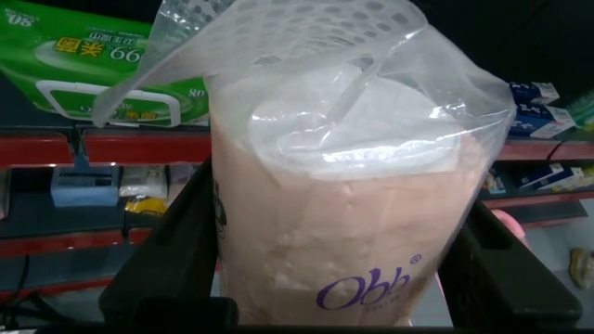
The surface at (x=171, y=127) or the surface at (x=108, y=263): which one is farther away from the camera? surface at (x=108, y=263)
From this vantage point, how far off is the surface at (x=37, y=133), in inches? 12.9
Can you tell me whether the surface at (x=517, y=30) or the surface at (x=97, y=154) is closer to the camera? surface at (x=97, y=154)
